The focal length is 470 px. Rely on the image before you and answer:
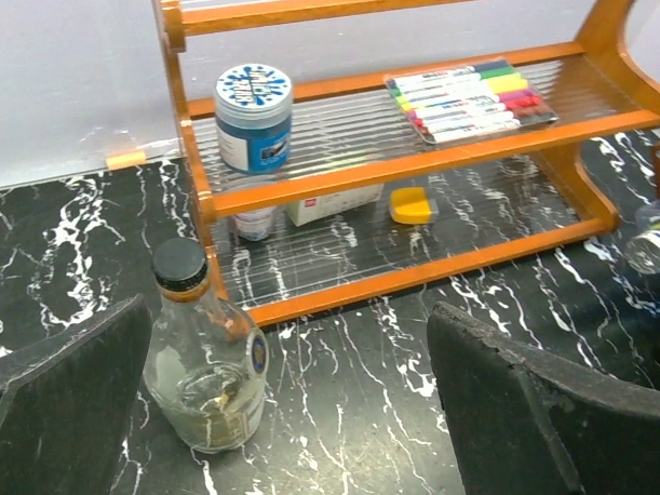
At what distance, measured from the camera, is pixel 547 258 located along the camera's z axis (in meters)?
0.586

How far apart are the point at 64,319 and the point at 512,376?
0.487 m

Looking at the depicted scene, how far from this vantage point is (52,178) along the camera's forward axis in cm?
57.1

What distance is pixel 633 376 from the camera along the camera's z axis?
50.8cm

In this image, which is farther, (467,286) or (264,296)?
(467,286)

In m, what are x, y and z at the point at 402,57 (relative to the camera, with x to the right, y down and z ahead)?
(0.101, -0.267, 0.671)

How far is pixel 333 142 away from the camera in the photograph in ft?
1.451

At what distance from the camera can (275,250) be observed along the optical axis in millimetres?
546

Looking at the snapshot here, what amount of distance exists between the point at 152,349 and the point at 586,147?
2.228 ft

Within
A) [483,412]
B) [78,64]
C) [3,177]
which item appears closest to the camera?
[483,412]

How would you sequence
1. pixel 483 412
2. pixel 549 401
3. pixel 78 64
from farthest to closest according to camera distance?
pixel 78 64
pixel 483 412
pixel 549 401

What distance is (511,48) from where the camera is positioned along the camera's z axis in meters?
0.734

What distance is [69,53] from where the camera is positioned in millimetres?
491

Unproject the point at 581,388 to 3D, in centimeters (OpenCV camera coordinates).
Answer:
(4.3, 2.4, 8.2)

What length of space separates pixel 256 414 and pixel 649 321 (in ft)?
1.501

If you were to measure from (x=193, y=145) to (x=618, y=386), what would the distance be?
0.363 m

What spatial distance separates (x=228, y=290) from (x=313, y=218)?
132 millimetres

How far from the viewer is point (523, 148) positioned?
45.9cm

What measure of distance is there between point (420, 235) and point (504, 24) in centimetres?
35.5

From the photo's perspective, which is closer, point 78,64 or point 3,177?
point 78,64

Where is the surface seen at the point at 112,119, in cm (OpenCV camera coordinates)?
(-27.5, -16.2, 57.1)

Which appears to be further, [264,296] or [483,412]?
[264,296]

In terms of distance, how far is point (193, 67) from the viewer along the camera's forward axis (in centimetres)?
55.2
